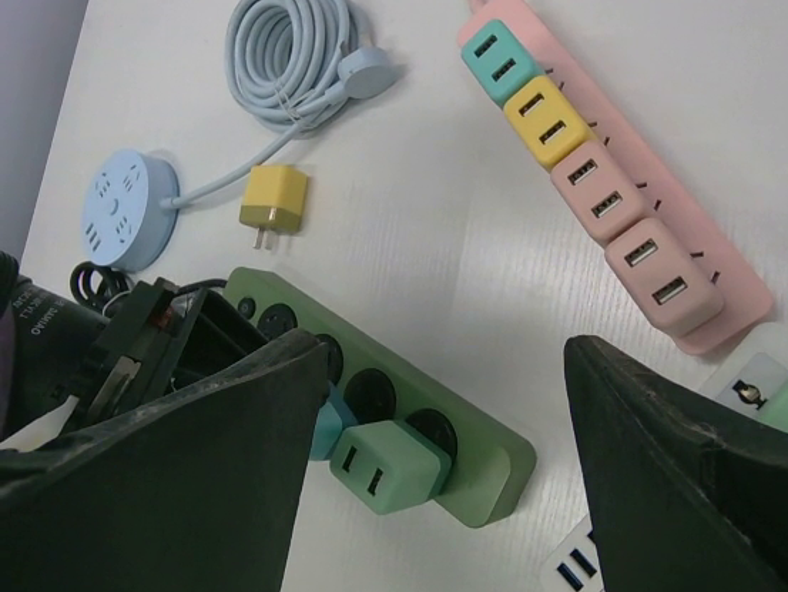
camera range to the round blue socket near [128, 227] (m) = 0.476
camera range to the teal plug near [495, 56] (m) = 0.261
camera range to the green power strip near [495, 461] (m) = 0.274
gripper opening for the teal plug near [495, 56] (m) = 0.025
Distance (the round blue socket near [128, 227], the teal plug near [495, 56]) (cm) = 37.3
